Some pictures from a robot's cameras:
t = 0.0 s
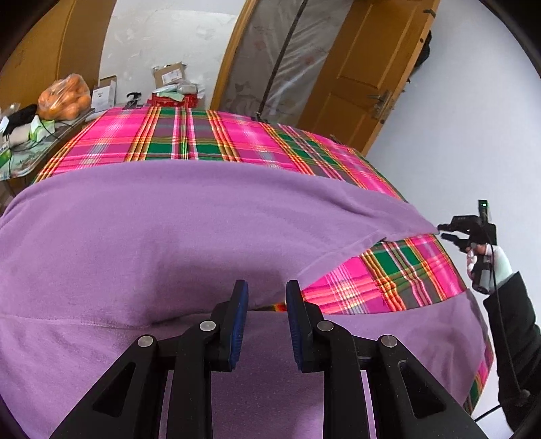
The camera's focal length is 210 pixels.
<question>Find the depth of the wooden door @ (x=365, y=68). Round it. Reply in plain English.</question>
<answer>88 cm from the camera.</answer>
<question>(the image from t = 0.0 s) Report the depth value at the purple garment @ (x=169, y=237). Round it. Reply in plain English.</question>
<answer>It's 16 cm away.</answer>
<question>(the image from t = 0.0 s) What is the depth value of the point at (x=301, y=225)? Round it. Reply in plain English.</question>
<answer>Approximately 23 cm.</answer>
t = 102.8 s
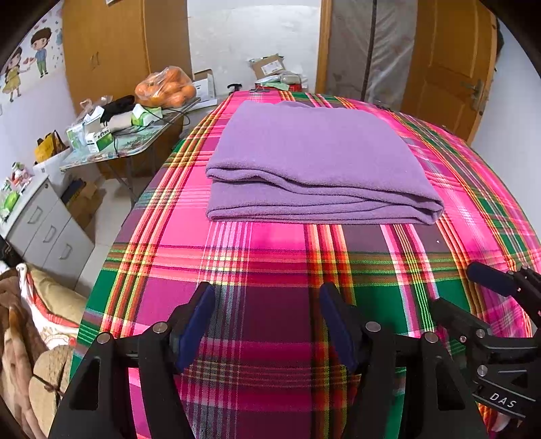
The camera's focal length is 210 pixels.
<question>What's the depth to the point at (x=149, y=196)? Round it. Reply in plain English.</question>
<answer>The point at (x=149, y=196) sits about 18 cm away.</answer>
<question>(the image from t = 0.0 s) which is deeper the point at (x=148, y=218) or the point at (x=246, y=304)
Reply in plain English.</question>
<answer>The more distant is the point at (x=148, y=218).</answer>
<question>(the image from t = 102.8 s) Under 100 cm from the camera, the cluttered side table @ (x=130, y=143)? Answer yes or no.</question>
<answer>Yes.</answer>
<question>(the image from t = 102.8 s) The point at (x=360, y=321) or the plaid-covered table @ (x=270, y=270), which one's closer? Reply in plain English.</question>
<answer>It's the point at (x=360, y=321).</answer>
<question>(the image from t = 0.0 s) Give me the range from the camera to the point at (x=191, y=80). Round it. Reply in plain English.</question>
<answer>About 109 cm.</answer>
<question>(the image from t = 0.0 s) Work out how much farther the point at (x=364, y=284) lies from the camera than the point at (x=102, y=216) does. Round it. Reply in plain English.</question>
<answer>Roughly 5 cm farther from the camera.</answer>
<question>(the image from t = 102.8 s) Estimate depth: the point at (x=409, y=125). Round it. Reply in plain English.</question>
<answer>It's roughly 34 cm from the lens.</answer>
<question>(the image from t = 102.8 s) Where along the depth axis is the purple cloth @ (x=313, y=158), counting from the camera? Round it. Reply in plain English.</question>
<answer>15 cm.</answer>
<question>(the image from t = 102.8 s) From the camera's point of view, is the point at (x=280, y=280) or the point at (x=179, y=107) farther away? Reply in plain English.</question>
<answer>My answer is the point at (x=179, y=107).</answer>
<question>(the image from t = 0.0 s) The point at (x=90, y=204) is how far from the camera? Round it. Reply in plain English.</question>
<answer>I'd estimate 15 cm.</answer>
